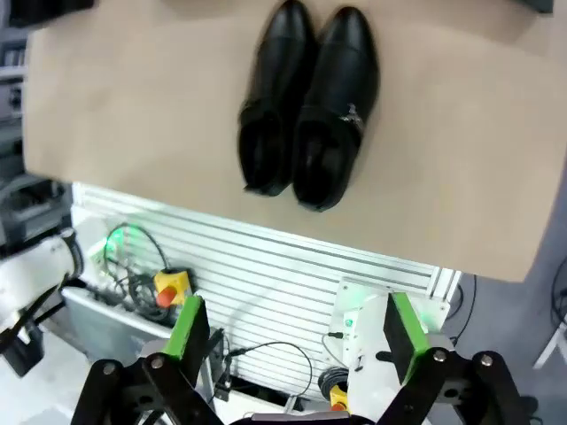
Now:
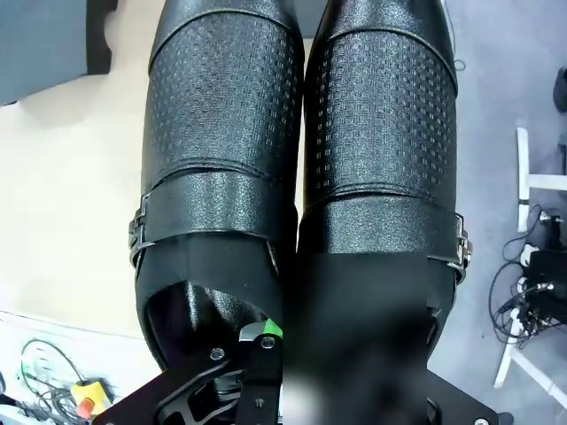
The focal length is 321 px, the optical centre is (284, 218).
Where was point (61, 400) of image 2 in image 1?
[138, 287]
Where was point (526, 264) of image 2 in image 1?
out of view
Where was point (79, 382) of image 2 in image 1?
[164, 270]
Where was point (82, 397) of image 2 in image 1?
[165, 285]
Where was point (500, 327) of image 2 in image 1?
[557, 309]
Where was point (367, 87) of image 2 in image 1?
out of view
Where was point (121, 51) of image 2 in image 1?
out of view
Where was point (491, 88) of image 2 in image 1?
out of view
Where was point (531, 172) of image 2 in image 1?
out of view
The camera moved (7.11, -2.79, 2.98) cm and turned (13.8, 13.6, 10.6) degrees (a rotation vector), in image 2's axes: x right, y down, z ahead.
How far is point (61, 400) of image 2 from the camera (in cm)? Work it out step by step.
Same point in image 1: (138, 287)
Lens distortion: too large to triangulate
Depth ≈ 59.6 cm
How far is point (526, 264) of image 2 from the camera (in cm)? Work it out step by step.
Same point in image 1: out of view, so can't triangulate
Depth ≈ 121.3 cm
